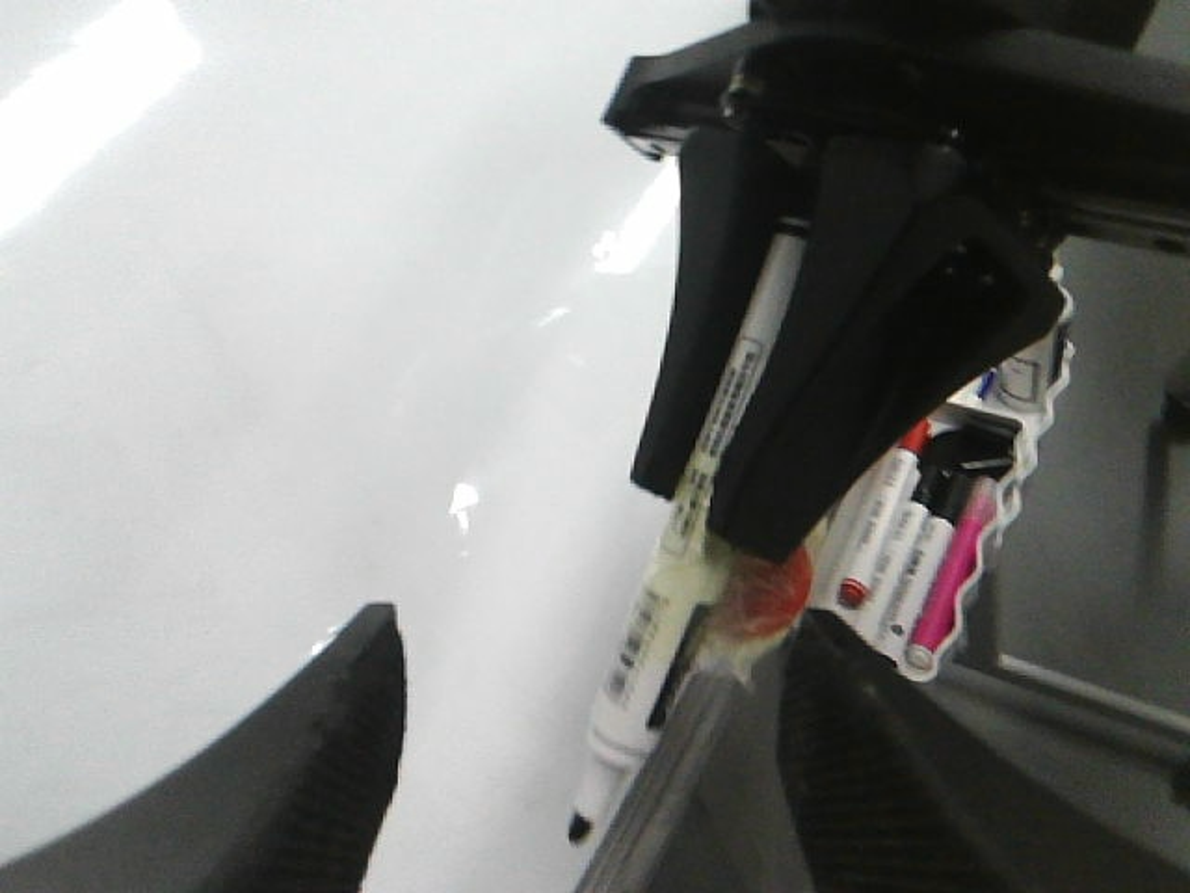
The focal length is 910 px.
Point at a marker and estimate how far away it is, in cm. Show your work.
Pixel: (688, 572)
Endpoints: (668, 526), (733, 551)
Size in pixels = sqrt((733 - 668)^2 + (551 - 526)^2) = 70 px
Actual size ≈ 1.3 cm
Depth = focal length * actual size / size in pixels = 910 * 1.3 / 70 = 16.9 cm
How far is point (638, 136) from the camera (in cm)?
21.5
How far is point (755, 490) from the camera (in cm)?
15.3
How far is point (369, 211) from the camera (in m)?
0.351
